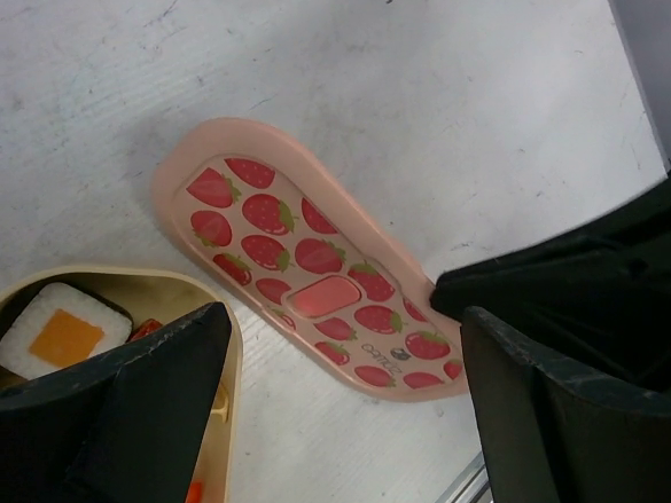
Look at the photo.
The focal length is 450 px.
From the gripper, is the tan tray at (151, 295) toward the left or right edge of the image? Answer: left
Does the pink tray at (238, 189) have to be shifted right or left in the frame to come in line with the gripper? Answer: right
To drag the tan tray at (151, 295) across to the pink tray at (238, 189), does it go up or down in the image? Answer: up
